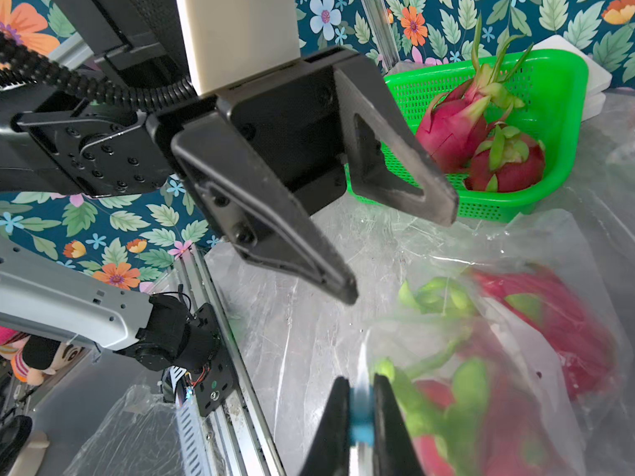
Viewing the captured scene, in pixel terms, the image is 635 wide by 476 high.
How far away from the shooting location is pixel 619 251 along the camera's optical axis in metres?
0.28

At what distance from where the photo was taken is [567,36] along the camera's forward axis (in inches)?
15.81

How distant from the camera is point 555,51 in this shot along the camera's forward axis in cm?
34.9

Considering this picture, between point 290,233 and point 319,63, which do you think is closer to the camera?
point 290,233

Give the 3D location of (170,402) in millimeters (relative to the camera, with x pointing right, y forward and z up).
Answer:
(-253, 537, -271)

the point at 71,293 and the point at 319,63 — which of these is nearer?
the point at 319,63

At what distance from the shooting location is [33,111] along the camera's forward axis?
180 mm

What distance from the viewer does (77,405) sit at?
67.9cm

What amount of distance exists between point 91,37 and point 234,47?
90 mm

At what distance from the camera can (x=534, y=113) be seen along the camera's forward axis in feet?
1.34

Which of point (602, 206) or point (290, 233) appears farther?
point (602, 206)

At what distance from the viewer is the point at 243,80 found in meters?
0.12

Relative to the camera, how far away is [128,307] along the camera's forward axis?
418mm

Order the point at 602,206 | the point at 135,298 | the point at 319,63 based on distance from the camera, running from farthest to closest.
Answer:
the point at 135,298 → the point at 602,206 → the point at 319,63

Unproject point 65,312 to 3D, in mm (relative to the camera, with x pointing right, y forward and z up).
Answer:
(-280, 359, -78)

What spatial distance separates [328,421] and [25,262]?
415mm

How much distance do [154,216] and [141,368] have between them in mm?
310

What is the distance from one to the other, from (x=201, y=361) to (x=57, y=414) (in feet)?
1.44

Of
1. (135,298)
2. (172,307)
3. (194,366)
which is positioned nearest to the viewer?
(135,298)

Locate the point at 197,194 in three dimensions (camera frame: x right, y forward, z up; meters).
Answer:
(-0.050, 0.127, 0.018)

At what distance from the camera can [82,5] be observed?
0.457 ft

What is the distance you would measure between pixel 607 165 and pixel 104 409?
95.9 cm

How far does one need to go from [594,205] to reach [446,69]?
308 millimetres
